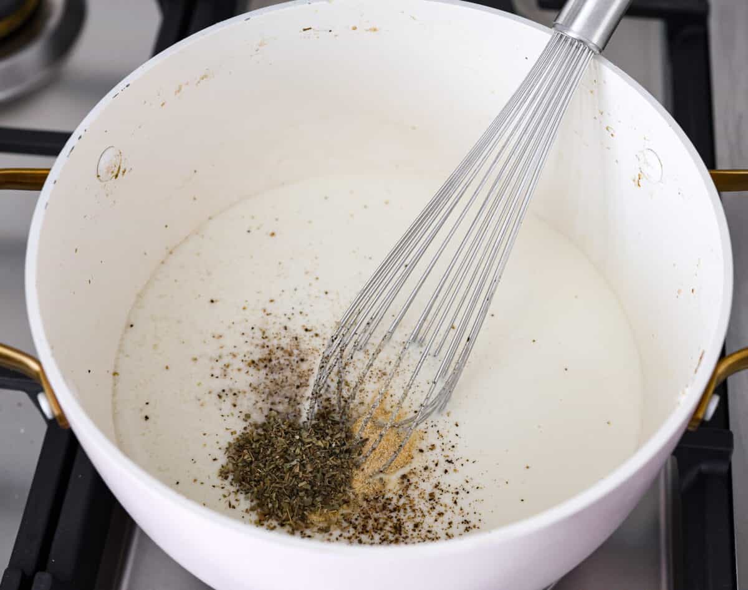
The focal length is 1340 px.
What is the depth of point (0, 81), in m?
0.536
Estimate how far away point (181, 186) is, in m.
0.508
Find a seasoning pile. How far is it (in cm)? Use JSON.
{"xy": [328, 456], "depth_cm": 44.4}
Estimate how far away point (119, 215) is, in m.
0.481
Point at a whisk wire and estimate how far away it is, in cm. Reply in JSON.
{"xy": [467, 260], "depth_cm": 50.4}
